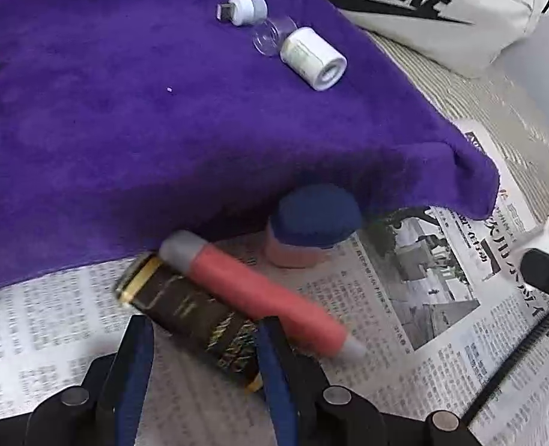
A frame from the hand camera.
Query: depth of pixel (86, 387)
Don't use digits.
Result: Three inches
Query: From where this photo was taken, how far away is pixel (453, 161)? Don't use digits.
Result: Seven inches
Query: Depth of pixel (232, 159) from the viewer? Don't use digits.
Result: Seven inches
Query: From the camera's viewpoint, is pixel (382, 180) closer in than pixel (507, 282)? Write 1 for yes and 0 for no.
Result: 1
